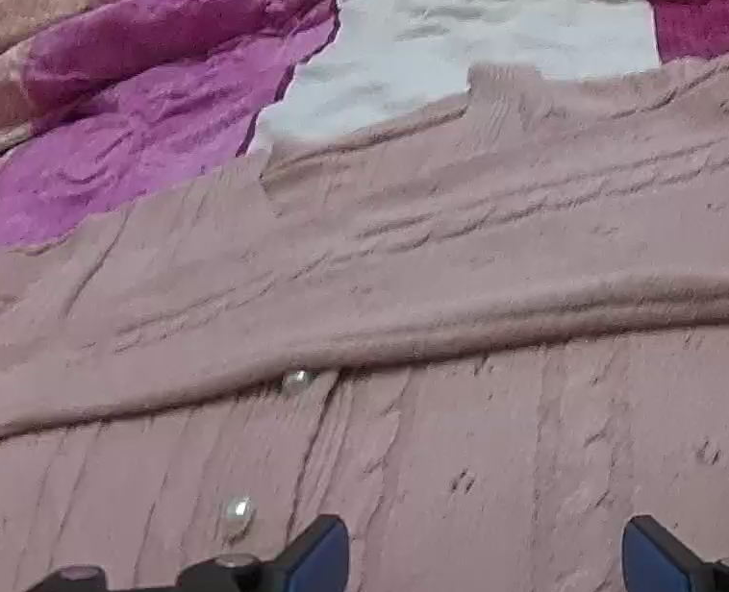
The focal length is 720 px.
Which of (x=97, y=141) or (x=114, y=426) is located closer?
(x=114, y=426)

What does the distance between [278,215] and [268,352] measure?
13.6 centimetres

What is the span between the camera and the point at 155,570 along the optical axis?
0.701 feet

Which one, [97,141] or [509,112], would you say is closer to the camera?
[509,112]

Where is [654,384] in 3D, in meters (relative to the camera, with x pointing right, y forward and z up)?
(0.089, 0.205, -0.027)

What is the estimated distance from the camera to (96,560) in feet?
0.75

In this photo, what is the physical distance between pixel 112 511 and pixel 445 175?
20.7cm

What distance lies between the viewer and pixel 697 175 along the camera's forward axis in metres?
0.27

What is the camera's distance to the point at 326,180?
0.40m

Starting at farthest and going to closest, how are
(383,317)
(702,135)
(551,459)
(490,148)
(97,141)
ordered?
1. (97,141)
2. (490,148)
3. (702,135)
4. (383,317)
5. (551,459)

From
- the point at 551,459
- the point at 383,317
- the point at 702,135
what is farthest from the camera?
the point at 702,135

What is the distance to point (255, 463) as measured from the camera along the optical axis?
23.3 centimetres

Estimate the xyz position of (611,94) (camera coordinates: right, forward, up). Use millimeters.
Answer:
(128, 356, 110)

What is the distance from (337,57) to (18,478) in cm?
41.0

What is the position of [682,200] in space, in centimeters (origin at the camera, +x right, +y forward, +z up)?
(12.6, 26.6, 4.1)

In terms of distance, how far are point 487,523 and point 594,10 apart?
1.451 ft

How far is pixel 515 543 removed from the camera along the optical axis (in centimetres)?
17.9

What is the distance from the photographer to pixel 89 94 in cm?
75.4

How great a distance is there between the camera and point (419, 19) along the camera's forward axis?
0.56 m

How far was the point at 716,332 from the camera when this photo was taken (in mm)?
214

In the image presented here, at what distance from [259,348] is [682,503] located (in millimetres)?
168

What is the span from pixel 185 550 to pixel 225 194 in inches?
10.09

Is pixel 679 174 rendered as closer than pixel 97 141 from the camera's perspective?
Yes
